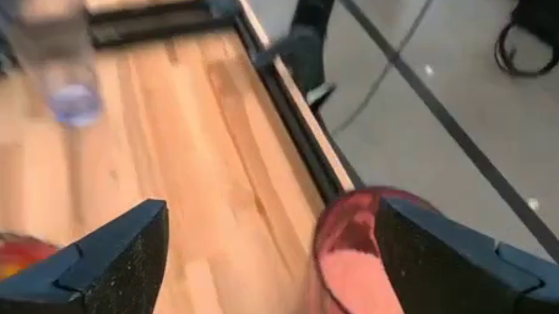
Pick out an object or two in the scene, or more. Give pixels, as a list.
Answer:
- cup (359, 271)

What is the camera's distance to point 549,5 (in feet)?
6.214

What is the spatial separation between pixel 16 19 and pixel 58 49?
1.73 inches

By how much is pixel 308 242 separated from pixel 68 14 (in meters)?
0.319

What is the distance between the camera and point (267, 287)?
0.370 m

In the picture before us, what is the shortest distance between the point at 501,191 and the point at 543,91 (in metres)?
0.654

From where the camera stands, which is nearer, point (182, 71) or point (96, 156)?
point (96, 156)

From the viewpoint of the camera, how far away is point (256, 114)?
486 mm

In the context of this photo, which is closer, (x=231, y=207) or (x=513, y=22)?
(x=231, y=207)

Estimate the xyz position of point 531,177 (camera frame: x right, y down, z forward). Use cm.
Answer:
(89.7, 7.0, 152.9)

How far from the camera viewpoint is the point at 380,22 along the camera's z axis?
2.013 meters

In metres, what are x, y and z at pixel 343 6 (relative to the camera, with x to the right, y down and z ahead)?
(0.326, -0.774, 2.064)

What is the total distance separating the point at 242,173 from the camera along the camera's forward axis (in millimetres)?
436

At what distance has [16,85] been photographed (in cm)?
46.8

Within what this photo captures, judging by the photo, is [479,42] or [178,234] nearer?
[178,234]

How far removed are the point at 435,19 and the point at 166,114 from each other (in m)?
1.971

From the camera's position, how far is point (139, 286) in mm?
81

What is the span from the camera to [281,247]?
1.290ft
